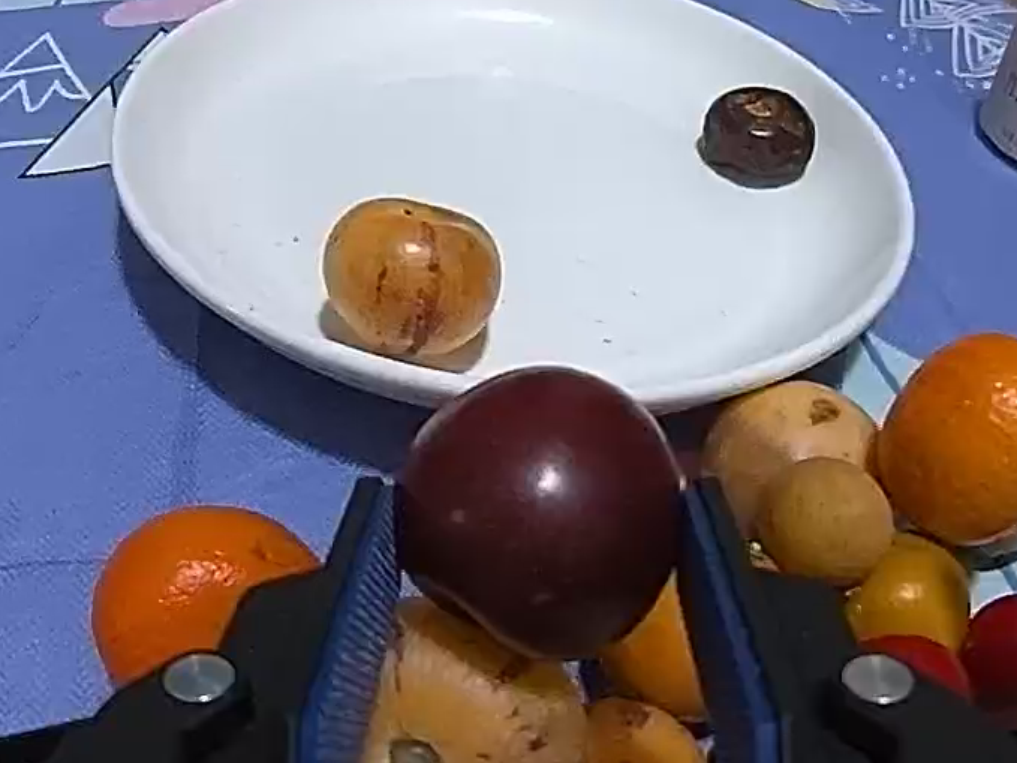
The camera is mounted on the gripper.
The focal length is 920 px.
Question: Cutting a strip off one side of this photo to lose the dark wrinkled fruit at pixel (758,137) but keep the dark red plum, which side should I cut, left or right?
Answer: Right

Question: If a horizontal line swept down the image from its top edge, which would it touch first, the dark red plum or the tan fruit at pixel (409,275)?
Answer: The tan fruit

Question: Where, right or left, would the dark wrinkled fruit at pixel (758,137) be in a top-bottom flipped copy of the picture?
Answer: Right

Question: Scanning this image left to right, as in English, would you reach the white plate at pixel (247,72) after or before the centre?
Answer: Before

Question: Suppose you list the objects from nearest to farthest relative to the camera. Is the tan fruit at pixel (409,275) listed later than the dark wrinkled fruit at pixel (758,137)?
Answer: No

